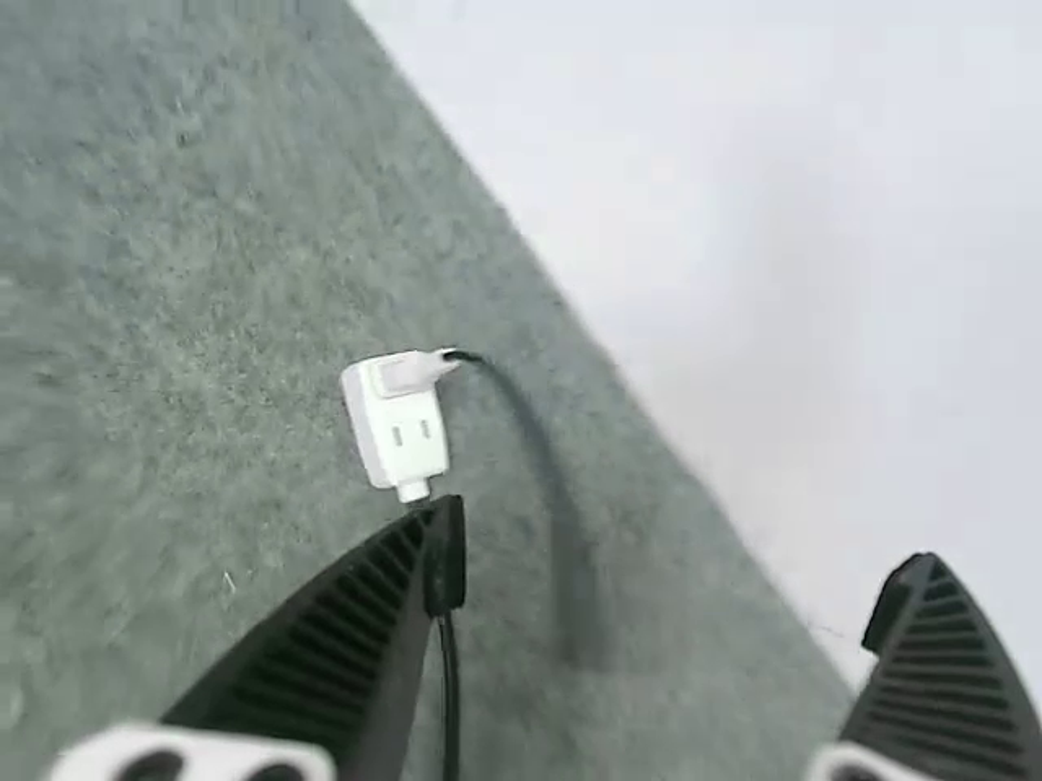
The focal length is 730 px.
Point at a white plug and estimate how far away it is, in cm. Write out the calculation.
Location: (388, 389)
Opposite edges: (398, 354), (404, 502)
Apparent size = √((404 − 398)² + (502 − 354)²) = 148 px
Physical size ≈ 6.0 cm
Depth = focal length × physical size ÷ apparent size = 730 × 6.0 ÷ 148 = 29.6 cm
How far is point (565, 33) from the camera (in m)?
0.282
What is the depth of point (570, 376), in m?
0.354
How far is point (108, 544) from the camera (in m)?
0.236
